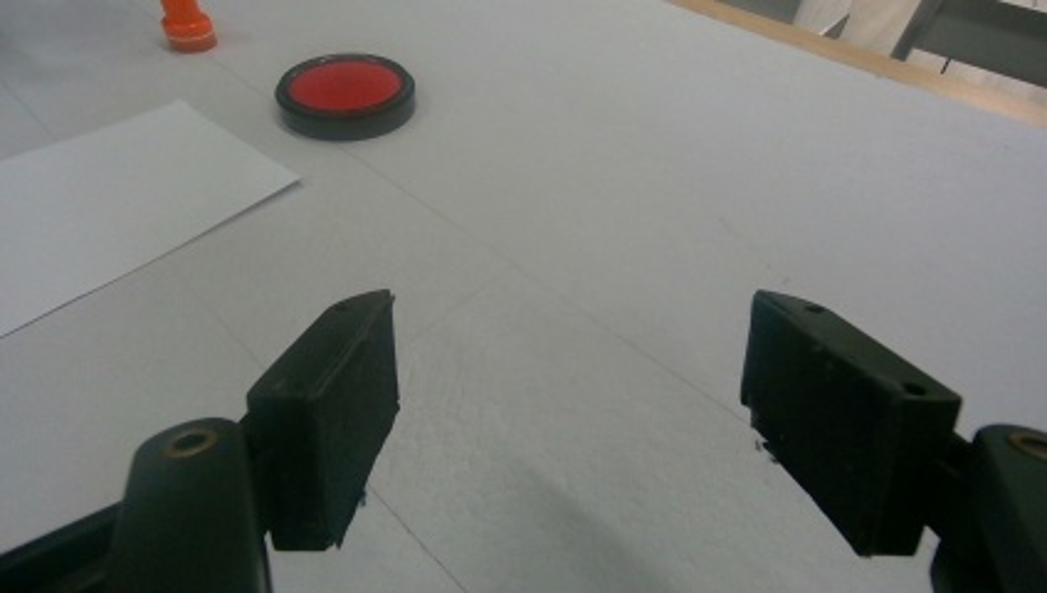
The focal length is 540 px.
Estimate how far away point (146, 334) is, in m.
0.18
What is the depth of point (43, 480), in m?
0.14
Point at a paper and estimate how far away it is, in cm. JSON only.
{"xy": [122, 191], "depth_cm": 22.4}
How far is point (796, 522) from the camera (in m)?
0.14
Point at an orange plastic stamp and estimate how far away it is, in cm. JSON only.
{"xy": [179, 30], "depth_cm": 30.5}
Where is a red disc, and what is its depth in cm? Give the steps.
Location: (339, 85)
Edge pixels: (290, 86), (401, 86)
Apparent size = 401 − 290 = 111 px
Actual size ≈ 5.5 cm
Distance from the camera = focal length × actual size / apparent size = 540 × 5.5 / 111 = 26.8 cm
